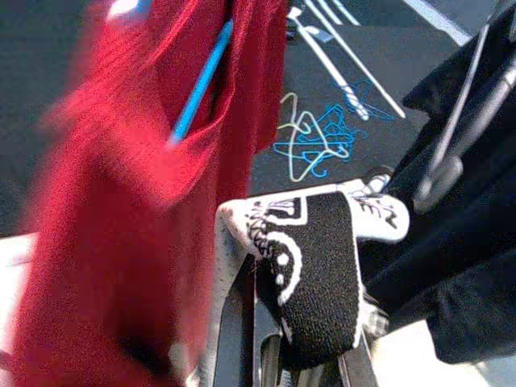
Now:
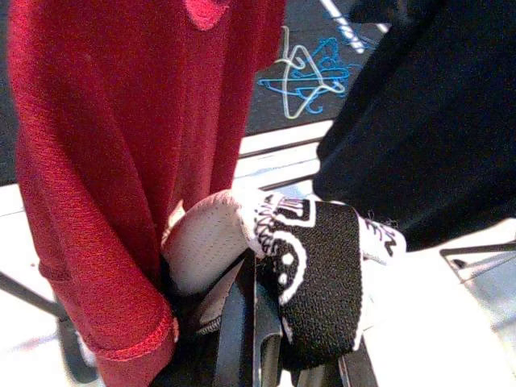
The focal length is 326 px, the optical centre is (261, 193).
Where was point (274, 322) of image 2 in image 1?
on the gripper
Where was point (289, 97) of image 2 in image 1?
[294, 161]
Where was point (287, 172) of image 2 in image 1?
hidden
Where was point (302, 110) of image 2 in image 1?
[306, 174]
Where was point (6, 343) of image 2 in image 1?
out of view
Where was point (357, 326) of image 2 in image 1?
on the gripper
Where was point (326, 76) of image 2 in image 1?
[331, 141]
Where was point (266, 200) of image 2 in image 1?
on the gripper
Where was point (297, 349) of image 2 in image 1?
on the gripper
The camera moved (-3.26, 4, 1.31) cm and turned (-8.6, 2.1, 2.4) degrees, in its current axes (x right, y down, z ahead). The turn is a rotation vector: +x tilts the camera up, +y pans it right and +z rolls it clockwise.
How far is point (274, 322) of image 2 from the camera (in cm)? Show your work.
Match in image 1: it moves with the camera, so can't triangulate
Estimated depth ≈ 7.4 cm
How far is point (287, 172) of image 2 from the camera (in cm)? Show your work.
Match in image 1: hidden, so can't triangulate
Estimated depth ≈ 103.1 cm
